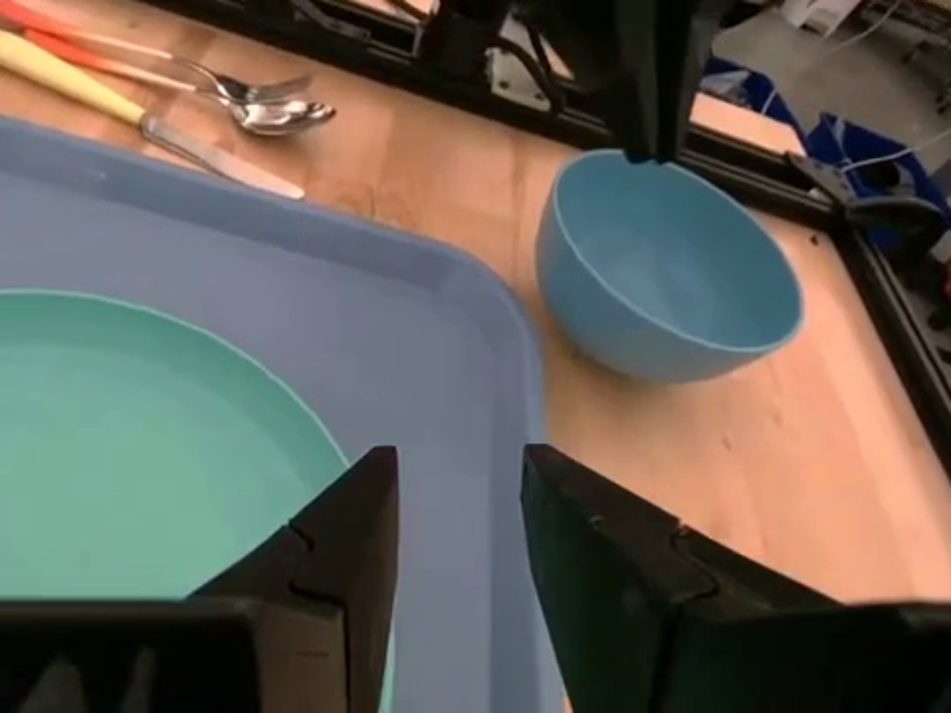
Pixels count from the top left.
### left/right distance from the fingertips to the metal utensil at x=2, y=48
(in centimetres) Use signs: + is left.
24.4

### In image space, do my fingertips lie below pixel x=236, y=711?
no

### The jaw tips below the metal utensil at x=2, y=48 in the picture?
yes

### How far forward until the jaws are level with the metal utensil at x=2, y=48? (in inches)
12.5

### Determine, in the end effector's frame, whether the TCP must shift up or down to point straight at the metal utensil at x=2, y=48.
up

